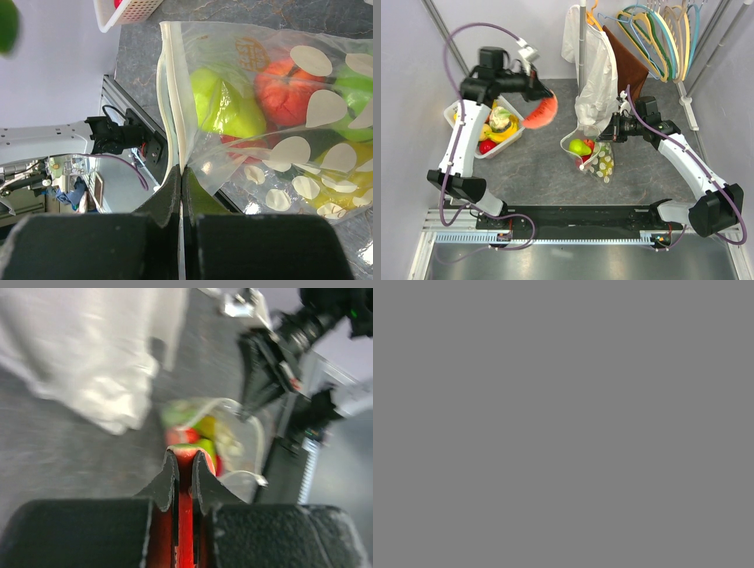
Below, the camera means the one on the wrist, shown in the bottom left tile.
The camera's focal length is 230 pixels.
- Pixel [155, 459] and pixel [19, 335]: which one is nearer to the camera?
- pixel [19, 335]
- Looking at this photo, what's the depth of pixel [306, 435]?
- approximately 67.0 centimeters
- Estimate depth: pixel [38, 308].
- approximately 28.3 centimeters
